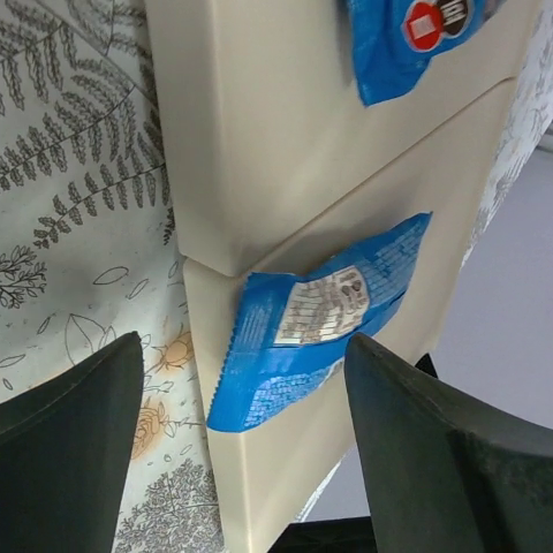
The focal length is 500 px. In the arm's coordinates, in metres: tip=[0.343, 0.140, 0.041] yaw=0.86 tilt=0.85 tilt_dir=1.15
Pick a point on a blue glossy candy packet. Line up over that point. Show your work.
Blue glossy candy packet: at (303, 313)
Where the gripper would land: (242, 343)
Gap right in the image ≈ 0.020 m
Gap up in the image ≈ 0.003 m
Image right, in the arm's axes = (cos(yaw), sin(yaw)) = (cos(0.86), sin(0.86)) = (0.652, 0.758)
Image up, in the arm's axes = (-sin(yaw), cos(yaw)) = (-0.758, 0.652)
Move = gap right × image right + gap up × image up = 0.020 × (0.652, 0.758) + 0.003 × (-0.758, 0.652) = (0.011, 0.017) m
New position = tip + move = (0.343, 0.140) + (0.011, 0.017) = (0.354, 0.157) m
Distance to move = √(0.011² + 0.017²) = 0.02025 m
Lined up before the move (within 0.02 m)? 0.02025 ≥ 0.02, so no
